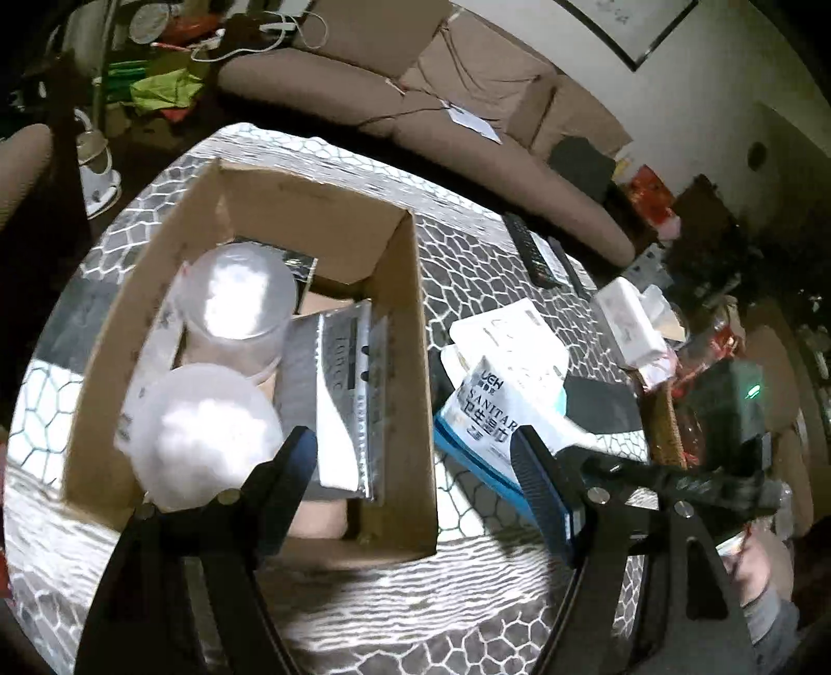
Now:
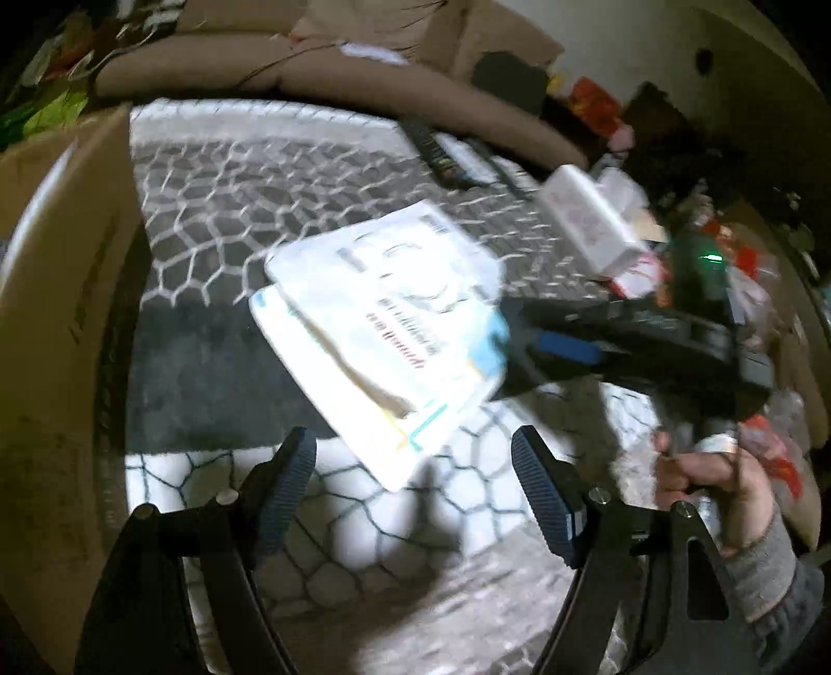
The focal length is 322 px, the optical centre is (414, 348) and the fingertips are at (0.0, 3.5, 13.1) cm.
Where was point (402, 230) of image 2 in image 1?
[516, 319]
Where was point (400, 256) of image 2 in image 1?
[516, 338]
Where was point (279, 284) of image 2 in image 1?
[455, 344]
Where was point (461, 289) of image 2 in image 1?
[547, 366]
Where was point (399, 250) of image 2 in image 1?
[515, 333]
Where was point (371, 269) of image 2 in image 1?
[500, 345]
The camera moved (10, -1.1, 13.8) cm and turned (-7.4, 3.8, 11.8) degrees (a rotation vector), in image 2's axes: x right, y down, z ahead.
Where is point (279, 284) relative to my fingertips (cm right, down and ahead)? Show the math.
Same point in image 1: (455, 344)
Lens distortion: too large to triangulate
Estimated depth ≈ 18.5 cm
Right of the camera ≈ -8.4 cm
Down from the camera ≈ -4.0 cm
Offset = (right, down, depth) − fingertips = (-8.4, -4.0, 18.5) − (0.0, 3.5, 13.1) = (-8.4, -7.5, 5.4) cm
Between the fingers? no
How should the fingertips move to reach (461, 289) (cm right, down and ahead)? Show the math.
Same point in image 1: (547, 366)
Lens distortion: too large to triangulate
Estimated depth ≈ 24.3 cm
Right of the camera ≈ 3.6 cm
Down from the camera ≈ -4.6 cm
Offset = (right, down, depth) − fingertips = (3.6, -4.6, 24.3) − (0.0, 3.5, 13.1) = (3.6, -8.1, 11.2) cm
Between the fingers? no
